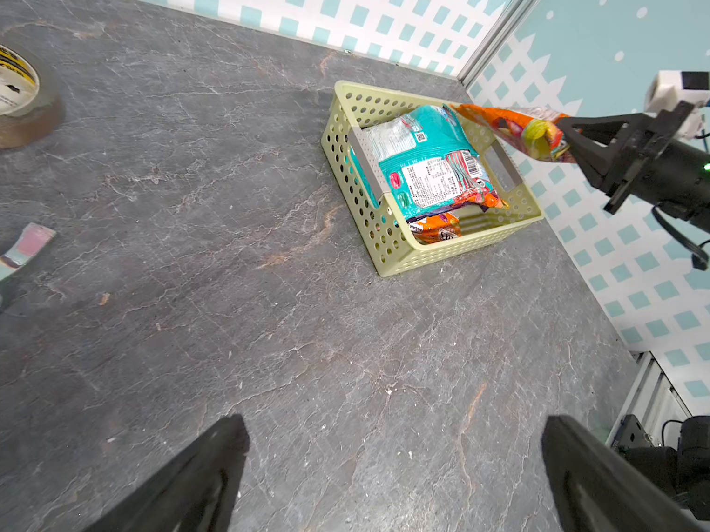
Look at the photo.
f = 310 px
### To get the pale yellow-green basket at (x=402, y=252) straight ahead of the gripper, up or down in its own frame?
down

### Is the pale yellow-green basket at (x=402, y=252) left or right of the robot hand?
right

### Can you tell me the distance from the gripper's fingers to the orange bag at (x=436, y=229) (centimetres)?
33.9

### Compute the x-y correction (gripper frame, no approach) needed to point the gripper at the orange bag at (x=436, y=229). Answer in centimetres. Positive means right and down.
6.3, 6.6

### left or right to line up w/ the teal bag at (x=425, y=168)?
right

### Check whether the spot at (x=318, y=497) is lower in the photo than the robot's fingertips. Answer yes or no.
yes

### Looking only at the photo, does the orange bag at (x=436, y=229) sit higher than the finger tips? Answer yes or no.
yes

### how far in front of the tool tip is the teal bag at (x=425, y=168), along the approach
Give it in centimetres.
30.9

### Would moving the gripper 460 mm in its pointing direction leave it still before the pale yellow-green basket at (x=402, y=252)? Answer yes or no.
no

